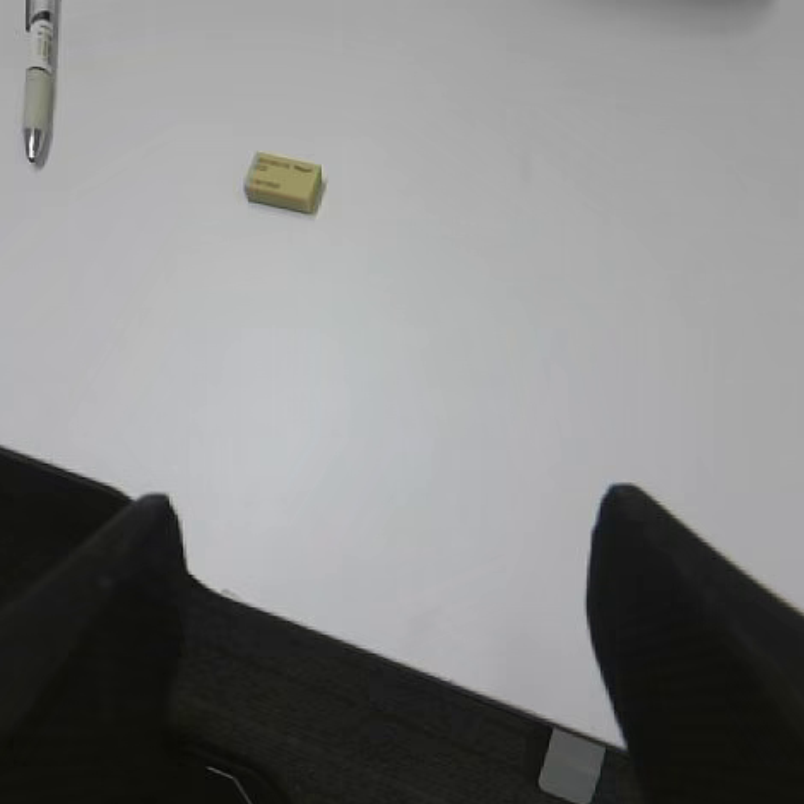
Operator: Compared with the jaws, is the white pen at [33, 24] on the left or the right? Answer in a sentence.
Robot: Horizontally, the white pen at [33, 24] is offset from the gripper to the left.
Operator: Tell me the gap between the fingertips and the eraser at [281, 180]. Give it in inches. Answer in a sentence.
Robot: Measured from the fingertips, the eraser at [281, 180] is 11.5 in away.
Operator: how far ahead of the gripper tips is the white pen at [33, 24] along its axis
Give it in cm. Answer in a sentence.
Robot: Only counting the approach direction, the white pen at [33, 24] is forward of the fingertip plane by 37.0 cm.
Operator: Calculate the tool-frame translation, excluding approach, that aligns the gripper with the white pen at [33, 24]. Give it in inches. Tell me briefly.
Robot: You'd move 6.9 in left and 2.4 in up.
